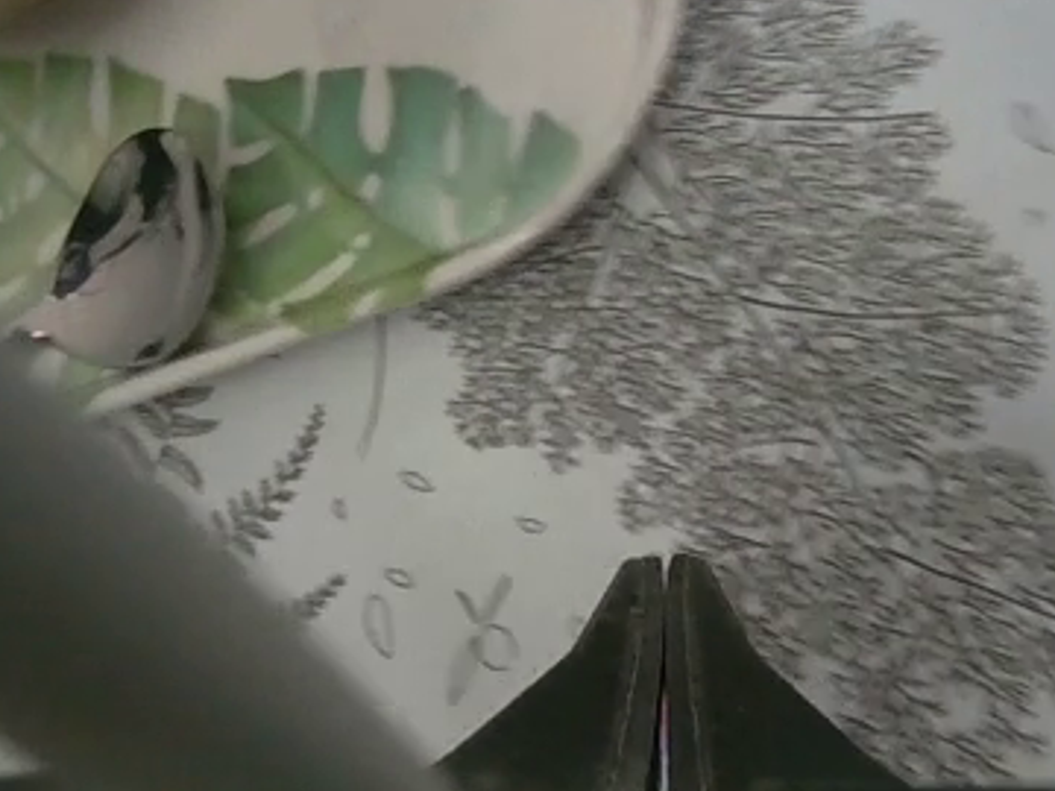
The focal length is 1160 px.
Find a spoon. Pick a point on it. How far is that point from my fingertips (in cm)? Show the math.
Where the fingertips would meet: pixel (667, 586), depth ≈ 14.9 cm
Spoon: pixel (139, 256), depth ≈ 18.4 cm
Ahead = object depth - fingertip depth = 18.4 - 14.9 = 3.5 cm
Right of the fingertips ≈ -8.5 cm
Down from the fingertips ≈ -4.8 cm
Distance = √(ahead² + right² + down²) = √(3.5² + (-8.5)² + (-4.8)²) = 10.4 cm
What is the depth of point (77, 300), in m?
0.185
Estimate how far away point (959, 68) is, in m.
0.163
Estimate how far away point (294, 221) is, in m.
0.191
